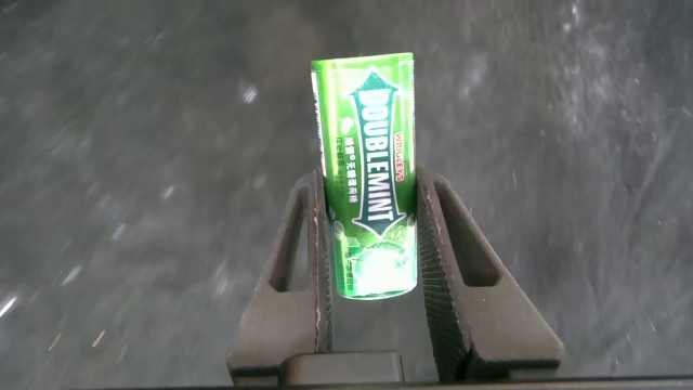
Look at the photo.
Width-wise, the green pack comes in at 2.8 centimetres.
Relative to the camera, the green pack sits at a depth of 9.7 centimetres.
